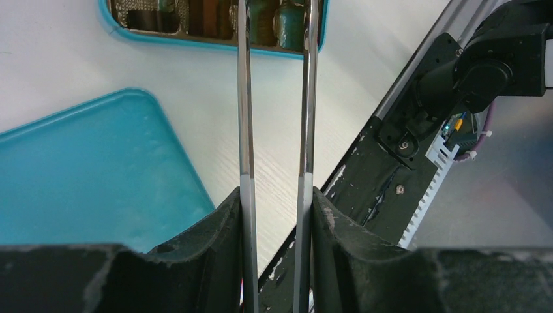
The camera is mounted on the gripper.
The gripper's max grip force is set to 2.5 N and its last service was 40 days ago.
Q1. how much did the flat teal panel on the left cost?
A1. Can't tell from the photo.

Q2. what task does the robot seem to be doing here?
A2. Probably picking or placing items in the open box.

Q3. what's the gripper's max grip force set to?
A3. 2.5 N

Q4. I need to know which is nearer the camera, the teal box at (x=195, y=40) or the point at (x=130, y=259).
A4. the point at (x=130, y=259)

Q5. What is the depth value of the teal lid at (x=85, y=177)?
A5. 24.3 centimeters

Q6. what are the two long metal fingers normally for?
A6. They're for gripping and holding objects.

